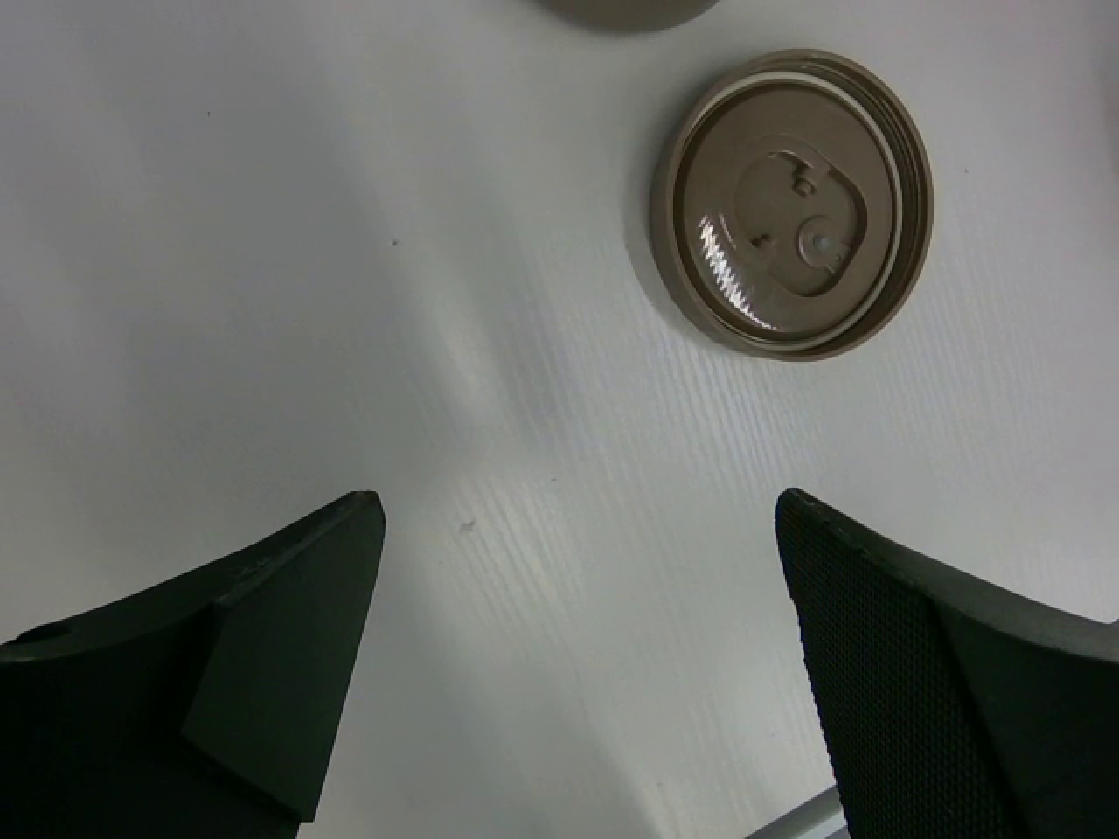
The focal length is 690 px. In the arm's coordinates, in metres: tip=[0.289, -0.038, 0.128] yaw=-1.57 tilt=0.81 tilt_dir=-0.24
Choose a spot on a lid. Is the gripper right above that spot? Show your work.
Lid: pixel (794, 191)
Where the gripper would land: (503, 446)
Offset right in the picture ~ 0.117 m
Offset up in the picture ~ 0.099 m
Picture right, in the arm's axes = (cos(yaw), sin(yaw)) = (cos(-1.57), sin(-1.57)) = (0.001, -1.000)
Picture up, in the arm's axes = (-sin(yaw), cos(yaw)) = (1.000, 0.001)
Move = offset right * picture right + offset up * picture up = 0.117 * (0.001, -1.000) + 0.099 * (1.000, 0.001) = (0.099, -0.117) m
New position = tip + move = (0.289, -0.038) + (0.099, -0.117) = (0.388, -0.155) m
Length of the move = sqrt(0.099**2 + (-0.117)**2) = 0.153 m
Lined up (within 0.02 m)? 0.153 >= 0.02, so no
